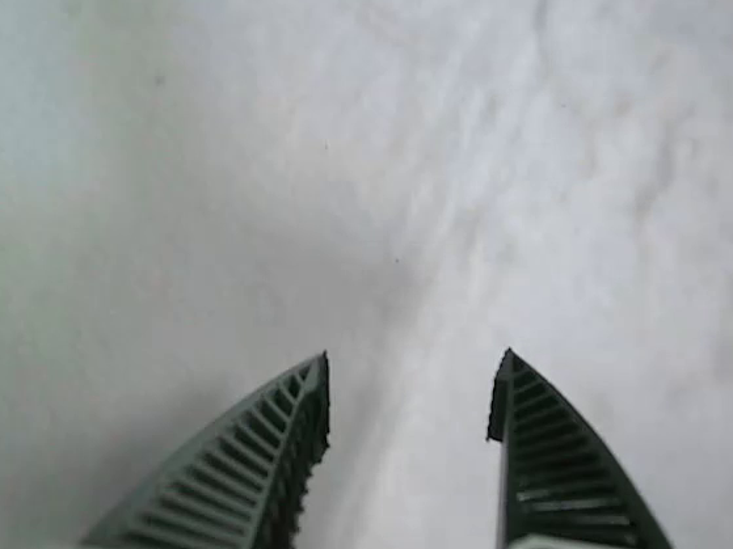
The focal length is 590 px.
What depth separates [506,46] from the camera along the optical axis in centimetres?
15.4

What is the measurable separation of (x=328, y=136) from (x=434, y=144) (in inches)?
1.13

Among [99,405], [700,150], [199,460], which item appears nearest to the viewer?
[199,460]

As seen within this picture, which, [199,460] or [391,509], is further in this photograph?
[391,509]

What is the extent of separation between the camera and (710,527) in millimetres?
145

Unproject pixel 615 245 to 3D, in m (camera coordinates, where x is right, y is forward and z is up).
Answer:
(0.062, 0.149, 0.007)

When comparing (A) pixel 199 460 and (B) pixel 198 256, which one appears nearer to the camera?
(A) pixel 199 460

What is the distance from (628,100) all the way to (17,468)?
7.64 inches

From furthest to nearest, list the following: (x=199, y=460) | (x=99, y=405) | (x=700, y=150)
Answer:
(x=99, y=405) > (x=700, y=150) > (x=199, y=460)

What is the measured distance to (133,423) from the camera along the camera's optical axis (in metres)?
0.17

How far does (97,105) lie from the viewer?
6.68 inches

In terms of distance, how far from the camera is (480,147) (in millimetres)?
154

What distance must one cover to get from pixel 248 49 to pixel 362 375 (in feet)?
0.31

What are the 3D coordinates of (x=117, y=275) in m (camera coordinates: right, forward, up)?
(-0.071, 0.168, 0.000)

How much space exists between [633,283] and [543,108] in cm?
5.0

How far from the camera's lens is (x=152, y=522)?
0.284 feet

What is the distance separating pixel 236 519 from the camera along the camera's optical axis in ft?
0.28

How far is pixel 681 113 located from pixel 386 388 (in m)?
0.10

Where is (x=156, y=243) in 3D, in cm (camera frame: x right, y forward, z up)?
(-5.9, 16.6, 0.9)

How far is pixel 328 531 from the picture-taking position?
15.8 centimetres

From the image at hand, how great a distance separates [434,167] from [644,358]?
71mm

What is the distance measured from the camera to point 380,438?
15.6 cm
